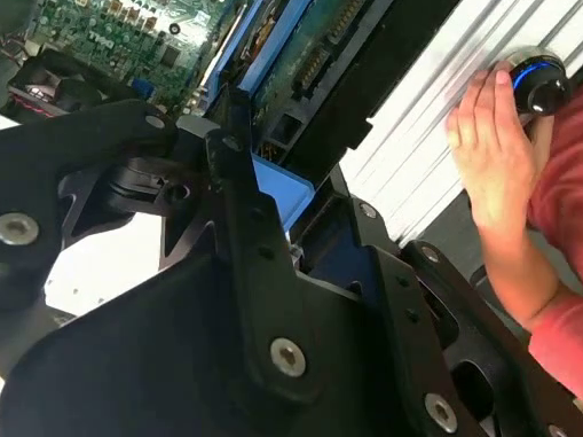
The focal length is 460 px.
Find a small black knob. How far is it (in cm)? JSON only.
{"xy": [541, 86], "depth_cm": 46.6}
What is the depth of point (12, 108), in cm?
34.9
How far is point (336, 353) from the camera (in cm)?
7.9
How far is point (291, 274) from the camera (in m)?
0.08
